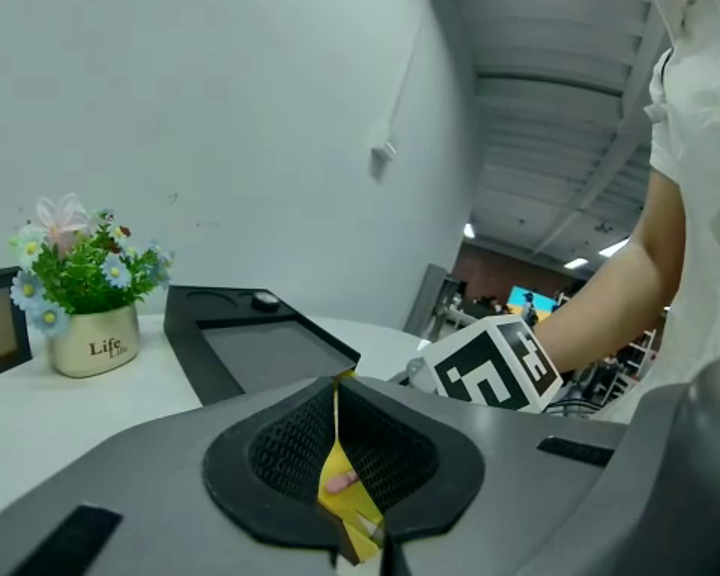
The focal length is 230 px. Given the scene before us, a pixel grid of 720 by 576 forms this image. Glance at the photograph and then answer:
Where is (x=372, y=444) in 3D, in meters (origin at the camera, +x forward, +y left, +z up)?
(0.085, -0.006, -0.064)

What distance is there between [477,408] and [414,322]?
65.15 inches

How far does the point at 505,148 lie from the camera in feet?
6.817

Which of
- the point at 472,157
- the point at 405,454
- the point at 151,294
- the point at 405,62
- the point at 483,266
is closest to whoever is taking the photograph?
the point at 405,454

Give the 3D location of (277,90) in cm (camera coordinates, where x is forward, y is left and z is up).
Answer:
(34.9, 16.0, 40.5)

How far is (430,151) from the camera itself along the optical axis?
3.301 ft

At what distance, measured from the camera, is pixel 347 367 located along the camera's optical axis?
329 millimetres

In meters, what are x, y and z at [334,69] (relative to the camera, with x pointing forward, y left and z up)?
(0.424, 0.048, 0.546)

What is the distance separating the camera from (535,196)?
8.993ft

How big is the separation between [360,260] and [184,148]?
659 mm

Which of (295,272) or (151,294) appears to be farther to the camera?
(295,272)

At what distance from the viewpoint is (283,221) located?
50.3 centimetres

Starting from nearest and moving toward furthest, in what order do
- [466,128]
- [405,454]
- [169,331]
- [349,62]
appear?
[405,454], [169,331], [349,62], [466,128]

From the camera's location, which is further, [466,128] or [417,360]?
[466,128]

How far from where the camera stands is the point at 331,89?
446mm

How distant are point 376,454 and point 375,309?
103.9 cm

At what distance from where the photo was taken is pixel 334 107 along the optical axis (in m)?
0.479

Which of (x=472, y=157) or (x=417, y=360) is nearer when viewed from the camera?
(x=417, y=360)

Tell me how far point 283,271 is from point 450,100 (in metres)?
1.305

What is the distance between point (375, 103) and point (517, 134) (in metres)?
2.179

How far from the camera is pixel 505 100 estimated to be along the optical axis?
1.272 meters

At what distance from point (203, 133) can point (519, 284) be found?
5948 mm

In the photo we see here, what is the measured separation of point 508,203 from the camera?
3.339 metres
